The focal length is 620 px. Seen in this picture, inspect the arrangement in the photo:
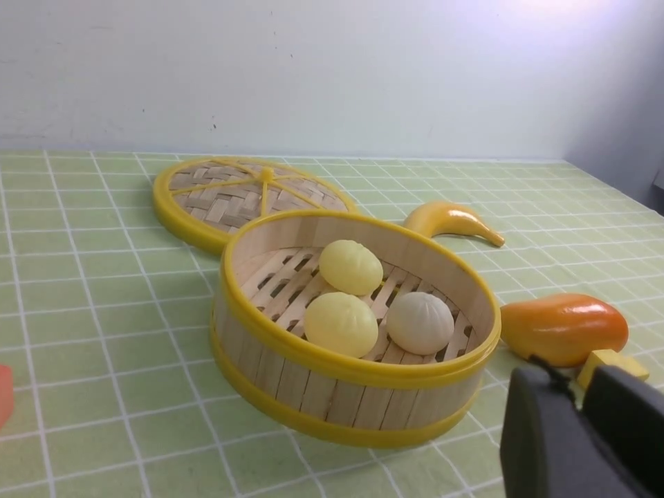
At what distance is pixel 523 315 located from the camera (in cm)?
54.3

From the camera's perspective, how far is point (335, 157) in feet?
2.95

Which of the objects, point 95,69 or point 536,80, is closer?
point 95,69

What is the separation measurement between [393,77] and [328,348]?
55.2 centimetres

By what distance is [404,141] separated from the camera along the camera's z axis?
95.7 cm

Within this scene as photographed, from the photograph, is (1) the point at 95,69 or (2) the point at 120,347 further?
(1) the point at 95,69

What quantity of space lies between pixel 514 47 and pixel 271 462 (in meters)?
0.79

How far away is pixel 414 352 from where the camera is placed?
1.545ft

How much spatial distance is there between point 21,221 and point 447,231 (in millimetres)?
455

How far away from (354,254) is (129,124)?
35.7cm

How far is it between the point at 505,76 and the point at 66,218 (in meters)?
0.70

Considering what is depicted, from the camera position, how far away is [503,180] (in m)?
1.00

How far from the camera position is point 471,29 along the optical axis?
2.960 feet

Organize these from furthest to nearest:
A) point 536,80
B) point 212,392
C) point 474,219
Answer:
point 536,80
point 474,219
point 212,392

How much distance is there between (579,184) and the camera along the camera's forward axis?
42.75 inches

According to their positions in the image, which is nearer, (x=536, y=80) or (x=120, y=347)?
(x=120, y=347)

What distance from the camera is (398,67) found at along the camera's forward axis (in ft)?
2.87

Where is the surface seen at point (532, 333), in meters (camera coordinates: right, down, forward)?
(0.170, 0.072, 0.534)

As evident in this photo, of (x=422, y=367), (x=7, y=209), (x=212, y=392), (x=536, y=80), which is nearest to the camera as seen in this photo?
(x=422, y=367)

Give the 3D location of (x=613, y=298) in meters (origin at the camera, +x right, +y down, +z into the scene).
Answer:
(0.319, 0.056, 0.715)

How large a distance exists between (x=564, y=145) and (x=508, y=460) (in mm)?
1142

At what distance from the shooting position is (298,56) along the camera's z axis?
0.79 m

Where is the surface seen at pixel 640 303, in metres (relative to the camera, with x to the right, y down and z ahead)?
(0.354, 0.063, 0.722)
